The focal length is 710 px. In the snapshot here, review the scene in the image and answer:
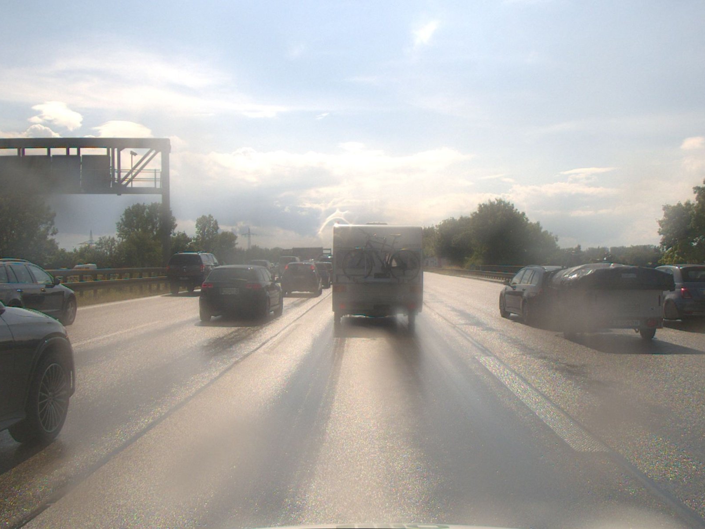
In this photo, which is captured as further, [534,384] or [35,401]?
[534,384]

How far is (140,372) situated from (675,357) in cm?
827

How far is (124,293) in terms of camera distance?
95.7ft

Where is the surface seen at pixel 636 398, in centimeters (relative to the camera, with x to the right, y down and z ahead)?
(325, 146, 813)

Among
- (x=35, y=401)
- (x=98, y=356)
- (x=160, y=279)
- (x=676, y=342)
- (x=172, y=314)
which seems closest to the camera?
(x=35, y=401)

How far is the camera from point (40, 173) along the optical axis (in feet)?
133

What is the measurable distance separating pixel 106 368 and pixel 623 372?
281 inches

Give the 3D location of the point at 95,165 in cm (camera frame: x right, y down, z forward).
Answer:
(-1464, -539, 4061)

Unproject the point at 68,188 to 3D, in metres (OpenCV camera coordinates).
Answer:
(-15.79, -4.01, 39.65)

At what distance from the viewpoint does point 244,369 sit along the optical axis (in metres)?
10.1

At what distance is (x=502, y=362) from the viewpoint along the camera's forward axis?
430 inches

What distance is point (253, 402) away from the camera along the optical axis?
25.2 feet

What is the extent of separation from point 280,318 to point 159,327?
12.2 feet

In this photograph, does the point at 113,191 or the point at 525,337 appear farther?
the point at 113,191

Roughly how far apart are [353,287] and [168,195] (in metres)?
25.8

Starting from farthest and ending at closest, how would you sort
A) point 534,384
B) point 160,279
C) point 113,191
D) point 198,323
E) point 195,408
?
point 113,191 > point 160,279 > point 198,323 > point 534,384 > point 195,408

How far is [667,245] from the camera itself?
43.7m

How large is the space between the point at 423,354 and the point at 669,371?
7.16 metres

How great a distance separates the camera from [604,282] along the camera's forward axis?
13093 mm

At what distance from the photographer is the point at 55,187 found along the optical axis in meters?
40.5

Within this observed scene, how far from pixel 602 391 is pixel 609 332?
516 centimetres

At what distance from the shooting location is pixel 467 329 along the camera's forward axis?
633 inches

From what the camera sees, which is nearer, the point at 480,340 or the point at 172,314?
the point at 480,340
